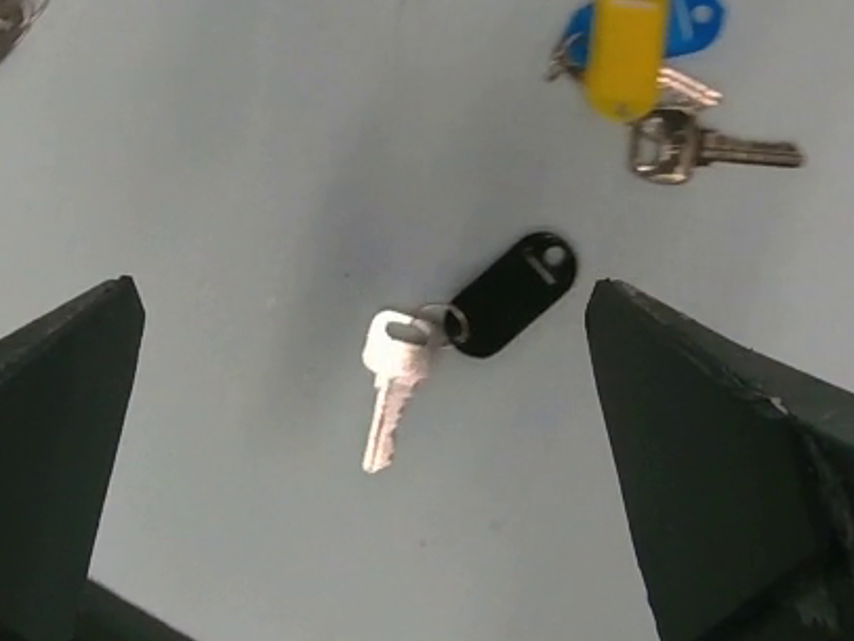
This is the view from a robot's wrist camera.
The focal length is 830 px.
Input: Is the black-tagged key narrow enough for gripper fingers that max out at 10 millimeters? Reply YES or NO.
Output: NO.
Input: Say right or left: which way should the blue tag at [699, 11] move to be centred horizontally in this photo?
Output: Left.
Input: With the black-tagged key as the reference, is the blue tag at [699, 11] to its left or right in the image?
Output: Right.
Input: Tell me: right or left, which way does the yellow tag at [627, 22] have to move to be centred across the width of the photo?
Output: Left.
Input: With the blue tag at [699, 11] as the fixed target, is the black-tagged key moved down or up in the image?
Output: Up.
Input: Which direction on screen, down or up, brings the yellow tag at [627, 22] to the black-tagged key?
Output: Down.
